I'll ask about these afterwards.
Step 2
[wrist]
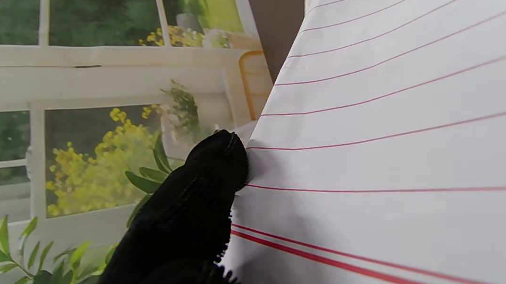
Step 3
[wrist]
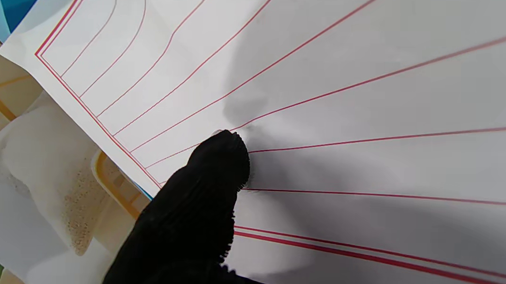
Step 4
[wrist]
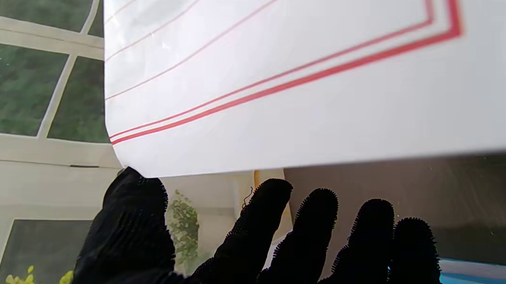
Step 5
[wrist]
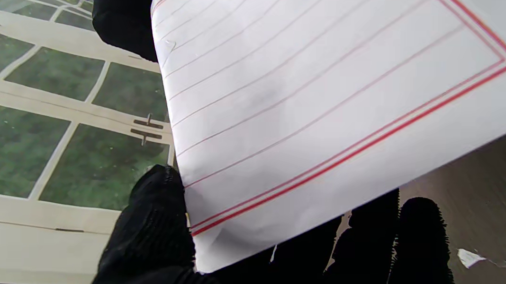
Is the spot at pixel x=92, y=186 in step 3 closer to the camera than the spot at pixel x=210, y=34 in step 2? Yes
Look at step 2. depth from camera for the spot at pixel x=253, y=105 ~549 mm
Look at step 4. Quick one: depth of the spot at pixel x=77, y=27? ~559 mm
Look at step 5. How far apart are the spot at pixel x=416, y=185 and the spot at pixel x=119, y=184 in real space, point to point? ~493 mm
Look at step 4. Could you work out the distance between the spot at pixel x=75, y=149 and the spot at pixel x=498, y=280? ~504 mm
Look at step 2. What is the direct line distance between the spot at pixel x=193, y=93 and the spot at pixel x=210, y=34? ~155 mm
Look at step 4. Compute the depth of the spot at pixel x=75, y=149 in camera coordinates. ~416 mm
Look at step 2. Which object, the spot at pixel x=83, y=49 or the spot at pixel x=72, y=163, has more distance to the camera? The spot at pixel x=83, y=49
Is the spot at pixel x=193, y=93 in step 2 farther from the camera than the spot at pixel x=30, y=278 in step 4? Yes
